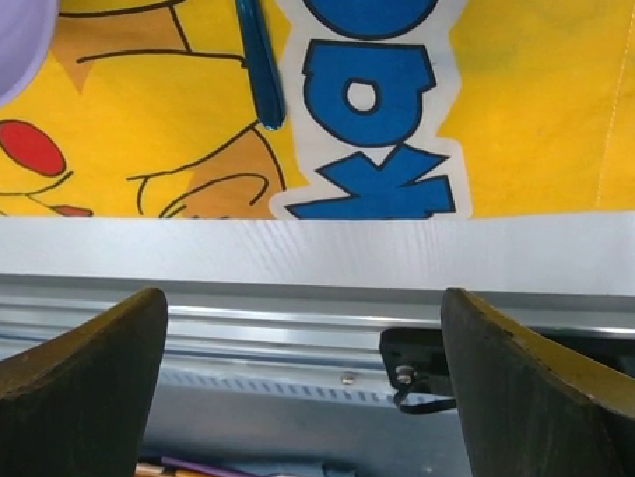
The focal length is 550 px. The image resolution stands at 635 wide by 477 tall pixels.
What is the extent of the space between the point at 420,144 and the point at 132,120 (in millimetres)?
115

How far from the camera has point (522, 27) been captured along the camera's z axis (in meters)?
0.156

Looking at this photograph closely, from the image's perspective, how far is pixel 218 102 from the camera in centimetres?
20.3

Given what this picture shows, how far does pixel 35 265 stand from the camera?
34.6 centimetres

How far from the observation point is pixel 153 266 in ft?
1.047

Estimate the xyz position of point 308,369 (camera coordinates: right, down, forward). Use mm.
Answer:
(-6, 92, 390)

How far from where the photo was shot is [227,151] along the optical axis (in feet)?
0.737

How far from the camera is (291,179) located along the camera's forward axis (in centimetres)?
23.1

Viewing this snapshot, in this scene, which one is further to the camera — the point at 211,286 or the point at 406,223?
the point at 211,286

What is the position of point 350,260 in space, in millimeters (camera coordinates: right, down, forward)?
(16, 11, 276)

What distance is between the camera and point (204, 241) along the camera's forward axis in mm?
287

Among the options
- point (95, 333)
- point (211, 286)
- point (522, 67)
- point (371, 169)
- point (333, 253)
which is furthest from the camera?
point (211, 286)

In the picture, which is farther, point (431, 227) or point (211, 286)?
point (211, 286)

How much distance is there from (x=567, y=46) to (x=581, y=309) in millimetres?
161

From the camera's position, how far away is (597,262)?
0.241 meters

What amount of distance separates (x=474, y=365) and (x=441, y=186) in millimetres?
109

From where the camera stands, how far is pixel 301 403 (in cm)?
44.6

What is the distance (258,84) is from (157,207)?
10.3 cm

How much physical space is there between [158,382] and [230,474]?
0.190 m

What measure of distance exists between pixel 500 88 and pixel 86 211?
0.211 metres

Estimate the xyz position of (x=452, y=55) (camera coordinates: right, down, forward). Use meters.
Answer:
(0.042, -0.057, 0.167)

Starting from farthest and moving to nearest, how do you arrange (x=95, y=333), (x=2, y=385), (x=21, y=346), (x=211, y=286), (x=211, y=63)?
1. (x=21, y=346)
2. (x=211, y=286)
3. (x=211, y=63)
4. (x=95, y=333)
5. (x=2, y=385)

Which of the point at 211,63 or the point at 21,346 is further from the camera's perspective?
the point at 21,346
